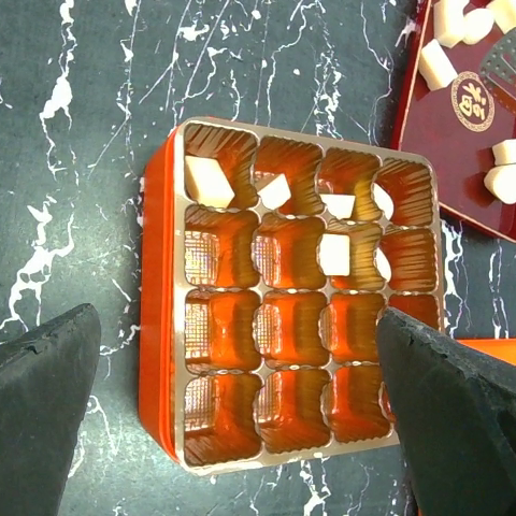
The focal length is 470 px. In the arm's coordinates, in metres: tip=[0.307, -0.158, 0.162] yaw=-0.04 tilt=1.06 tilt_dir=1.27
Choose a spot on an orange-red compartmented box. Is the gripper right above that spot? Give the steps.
Orange-red compartmented box: pixel (157, 290)
Spot straight below the gripper: (159, 318)
Error right in the image ≈ 0.002 m
Error up in the image ≈ 0.015 m
Image right, in the arm's axes = (cos(yaw), sin(yaw)) = (cos(-0.04), sin(-0.04)) = (0.999, -0.040)
Image up, in the arm's axes = (-sin(yaw), cos(yaw)) = (0.040, 0.999)
Move = error right × image right + error up × image up = 0.002 × (0.999, -0.040) + 0.015 × (0.040, 0.999) = (0.003, 0.015) m
Goal = tip + move = (0.307, -0.158) + (0.003, 0.015) = (0.310, -0.143) m
Distance to move = √(0.003² + 0.015²) = 0.015 m
Lined up (within 0.02 m)? 0.015 < 0.02, so yes
